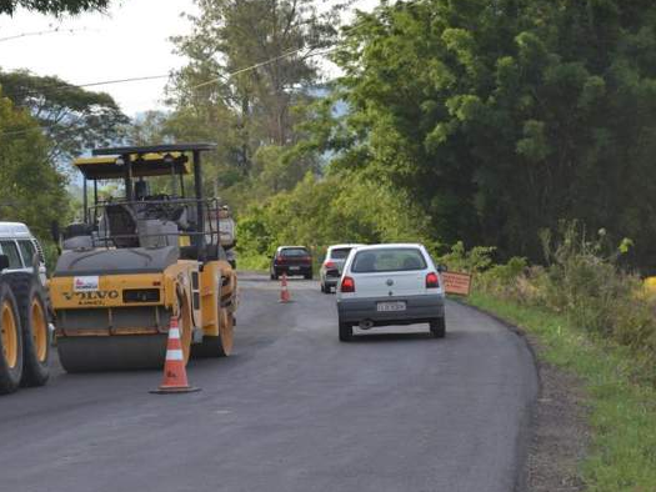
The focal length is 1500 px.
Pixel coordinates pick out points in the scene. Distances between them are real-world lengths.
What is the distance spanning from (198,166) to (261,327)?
23.4ft

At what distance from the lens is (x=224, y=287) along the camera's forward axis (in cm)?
2230

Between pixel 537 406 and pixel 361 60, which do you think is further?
pixel 361 60

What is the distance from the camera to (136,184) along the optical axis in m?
22.8

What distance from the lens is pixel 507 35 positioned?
52.1 meters

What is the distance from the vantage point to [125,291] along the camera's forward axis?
62.5 feet

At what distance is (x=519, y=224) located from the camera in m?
51.7

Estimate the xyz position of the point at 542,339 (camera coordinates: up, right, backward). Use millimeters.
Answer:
(-1514, 3490, -24412)

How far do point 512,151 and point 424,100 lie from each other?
3831 mm

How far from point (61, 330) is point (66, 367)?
649mm

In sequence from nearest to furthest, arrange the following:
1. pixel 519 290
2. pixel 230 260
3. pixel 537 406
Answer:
pixel 537 406 < pixel 230 260 < pixel 519 290

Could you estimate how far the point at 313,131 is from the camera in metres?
57.3

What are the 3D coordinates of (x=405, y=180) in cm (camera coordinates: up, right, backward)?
(235, 277, -5388)

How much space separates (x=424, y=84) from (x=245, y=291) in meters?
10.6

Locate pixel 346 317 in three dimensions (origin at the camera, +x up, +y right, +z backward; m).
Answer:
(-1.16, 0.30, -24.18)

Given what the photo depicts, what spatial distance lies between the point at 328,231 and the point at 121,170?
47.1 metres

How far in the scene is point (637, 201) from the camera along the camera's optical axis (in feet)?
176

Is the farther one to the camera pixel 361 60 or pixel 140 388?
pixel 361 60

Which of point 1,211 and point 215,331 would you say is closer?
point 215,331

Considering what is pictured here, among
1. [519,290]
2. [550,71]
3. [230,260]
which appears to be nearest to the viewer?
[230,260]

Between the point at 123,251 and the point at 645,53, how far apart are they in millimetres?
36464

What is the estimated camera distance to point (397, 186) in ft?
178

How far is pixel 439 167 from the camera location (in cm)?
5270
